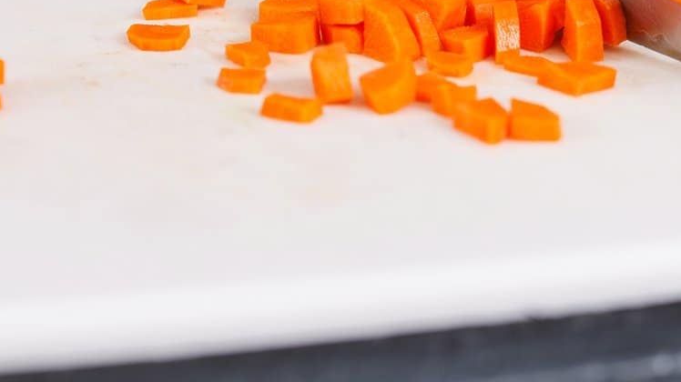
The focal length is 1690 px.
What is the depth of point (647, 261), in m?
0.296
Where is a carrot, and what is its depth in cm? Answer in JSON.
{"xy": [578, 77], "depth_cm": 35.6}
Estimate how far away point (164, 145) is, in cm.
33.2
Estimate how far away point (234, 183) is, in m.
0.317
